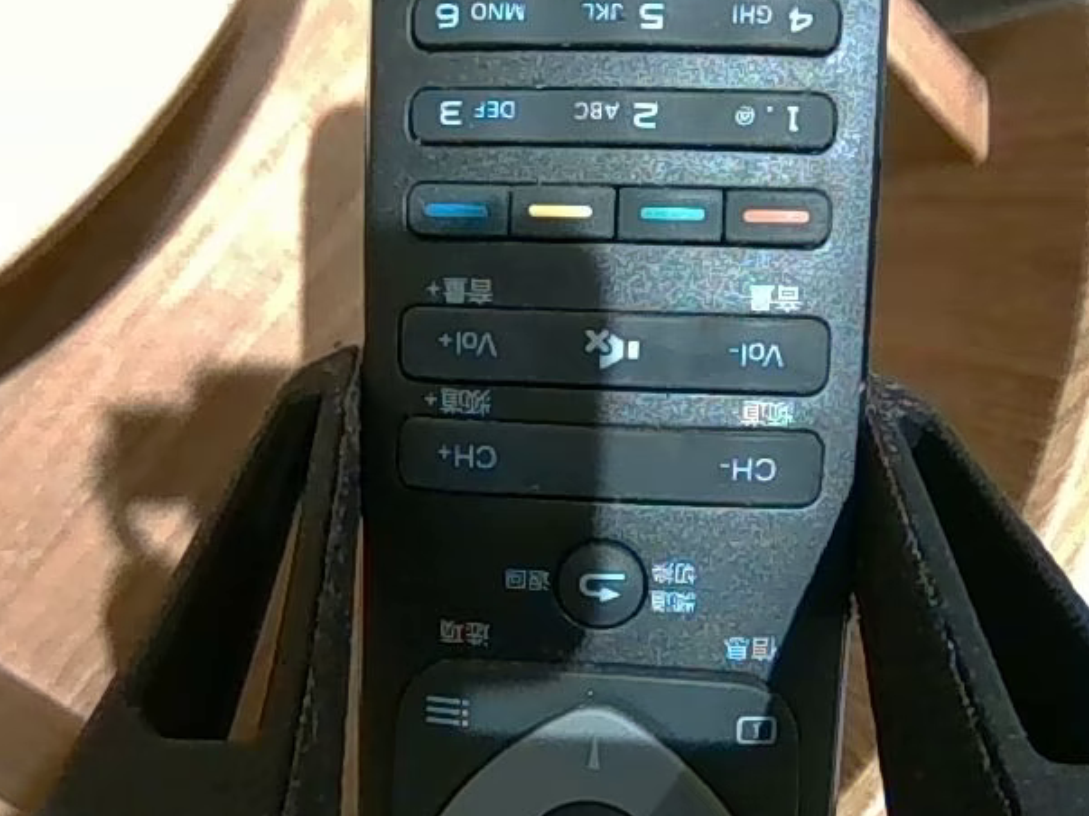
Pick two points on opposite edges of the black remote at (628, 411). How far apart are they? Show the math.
Physical size: about 3.7 cm
Edges: (363, 402), (857, 419)
Size in the image = sqrt((857 - 363)^2 + (419 - 402)^2) = 494 px
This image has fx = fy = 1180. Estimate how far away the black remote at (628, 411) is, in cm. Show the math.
Distance = focal length * physical size / size in the image = 1180 * 3.7 / 494 = 8.8 cm
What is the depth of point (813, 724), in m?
0.09
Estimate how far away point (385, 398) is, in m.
0.09
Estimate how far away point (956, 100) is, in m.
0.27
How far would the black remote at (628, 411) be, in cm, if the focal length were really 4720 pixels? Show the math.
Distance = focal length * physical size / size in the image = 4720 * 3.7 / 494 = 35.4 cm
